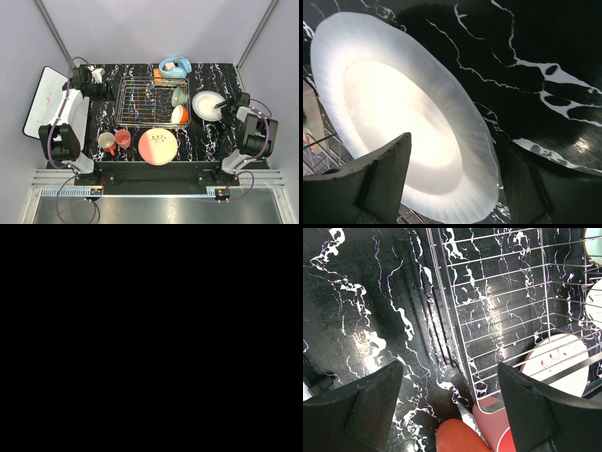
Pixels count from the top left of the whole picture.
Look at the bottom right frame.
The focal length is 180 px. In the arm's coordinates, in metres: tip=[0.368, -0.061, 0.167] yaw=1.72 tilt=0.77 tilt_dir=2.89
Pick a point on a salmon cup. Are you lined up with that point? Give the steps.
Salmon cup: pixel (490, 424)
Going straight down, the gripper lands at: (417, 338)
Error right in the image ≈ 0.099 m
Error up in the image ≈ -0.131 m
Image right, in the arm's axes = (cos(yaw), sin(yaw)) = (cos(1.72), sin(1.72)) = (-0.149, 0.989)
Image up, in the arm's axes = (-sin(yaw), cos(yaw)) = (-0.989, -0.149)
Move = error right · image right + error up · image up = 0.099 · (-0.149, 0.989) + (-0.131) · (-0.989, -0.149) = (0.115, 0.117) m
New position = tip + move = (0.368, -0.061) + (0.115, 0.117) = (0.483, 0.056) m
Distance to move = √(0.115² + 0.117²) = 0.164 m
Lined up (within 0.02 m)? 0.164 ≥ 0.02, so no
